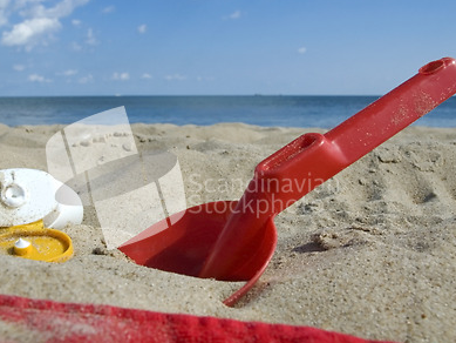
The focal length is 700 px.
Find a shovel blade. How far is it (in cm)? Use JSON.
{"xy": [198, 243], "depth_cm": 41.0}
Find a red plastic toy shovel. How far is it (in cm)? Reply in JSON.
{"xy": [267, 192], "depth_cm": 35.4}
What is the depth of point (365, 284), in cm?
31.6
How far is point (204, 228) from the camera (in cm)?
41.3
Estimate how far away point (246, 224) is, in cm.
36.9
